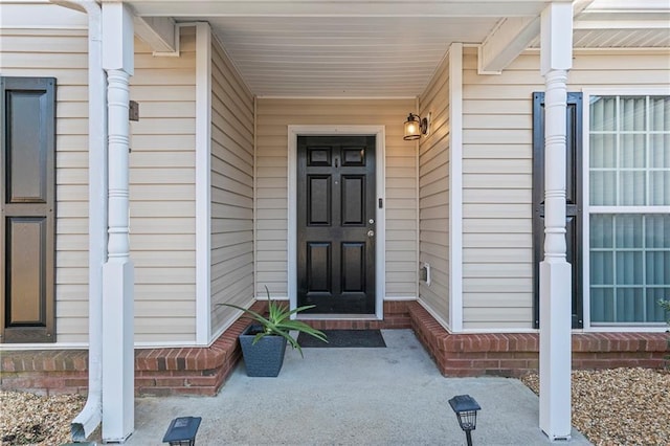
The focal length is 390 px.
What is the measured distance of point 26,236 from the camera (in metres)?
2.58

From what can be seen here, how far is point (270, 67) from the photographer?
326cm

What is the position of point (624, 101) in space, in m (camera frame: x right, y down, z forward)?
(2.20, -0.93, 2.97)

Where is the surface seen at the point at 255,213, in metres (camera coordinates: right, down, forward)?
(-0.81, -0.10, 4.01)

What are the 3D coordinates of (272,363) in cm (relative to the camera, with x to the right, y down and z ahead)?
(-44, 99, 276)

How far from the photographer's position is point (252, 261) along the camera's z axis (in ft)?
12.9

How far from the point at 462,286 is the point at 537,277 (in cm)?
56

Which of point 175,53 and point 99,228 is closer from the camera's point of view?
point 99,228

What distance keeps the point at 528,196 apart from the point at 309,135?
219 centimetres

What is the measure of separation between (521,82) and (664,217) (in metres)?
1.50

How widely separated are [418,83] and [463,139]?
3.30ft

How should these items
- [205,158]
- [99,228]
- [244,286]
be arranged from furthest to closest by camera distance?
[244,286], [205,158], [99,228]

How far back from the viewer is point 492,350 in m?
2.70

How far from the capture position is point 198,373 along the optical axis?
2.46 metres

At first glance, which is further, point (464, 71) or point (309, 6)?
point (464, 71)

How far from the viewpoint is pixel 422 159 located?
383 centimetres

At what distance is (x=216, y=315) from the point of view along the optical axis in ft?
9.01

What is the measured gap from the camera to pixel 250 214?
153 inches

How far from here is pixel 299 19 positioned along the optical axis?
248cm

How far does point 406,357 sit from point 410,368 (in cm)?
22

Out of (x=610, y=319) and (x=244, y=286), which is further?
(x=244, y=286)

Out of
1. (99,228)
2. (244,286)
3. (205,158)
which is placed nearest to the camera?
(99,228)

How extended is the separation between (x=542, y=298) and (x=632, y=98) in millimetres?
1973
